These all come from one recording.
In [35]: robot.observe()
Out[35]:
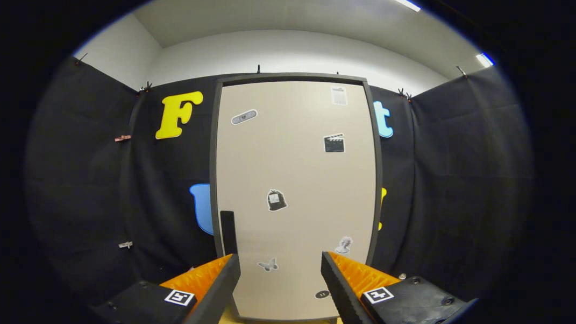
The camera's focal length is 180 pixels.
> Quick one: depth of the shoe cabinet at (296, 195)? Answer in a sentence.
Measured from the camera, the shoe cabinet at (296, 195) is 35.2 cm away.
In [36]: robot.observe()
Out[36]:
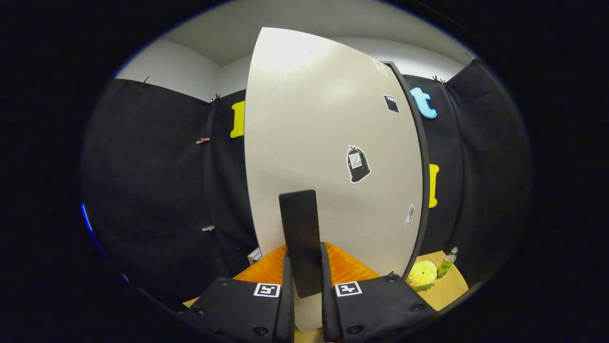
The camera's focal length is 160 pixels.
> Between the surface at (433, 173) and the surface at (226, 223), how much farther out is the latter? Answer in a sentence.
The depth of the surface at (226, 223) exceeds that of the surface at (433, 173) by 13.8 cm.
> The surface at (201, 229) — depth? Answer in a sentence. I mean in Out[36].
From where the picture was taken, the surface at (201, 229) is about 74.2 cm away.
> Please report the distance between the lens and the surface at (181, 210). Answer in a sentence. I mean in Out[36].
The depth of the surface at (181, 210) is 65.2 cm.
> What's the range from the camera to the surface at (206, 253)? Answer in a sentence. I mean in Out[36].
The image puts the surface at (206, 253) at a depth of 71.7 cm.
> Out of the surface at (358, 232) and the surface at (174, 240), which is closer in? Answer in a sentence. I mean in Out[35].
Of the surface at (358, 232) and the surface at (174, 240), nearest the camera position is the surface at (358, 232).
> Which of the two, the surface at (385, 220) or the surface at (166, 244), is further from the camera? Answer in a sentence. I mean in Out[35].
Between the surface at (166, 244) and the surface at (385, 220), the one that lies farther from the camera is the surface at (385, 220).
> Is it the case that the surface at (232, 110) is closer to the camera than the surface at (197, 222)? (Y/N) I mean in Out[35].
Y.
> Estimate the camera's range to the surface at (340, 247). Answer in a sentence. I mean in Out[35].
Seen from the camera, the surface at (340, 247) lies at a depth of 34.0 cm.
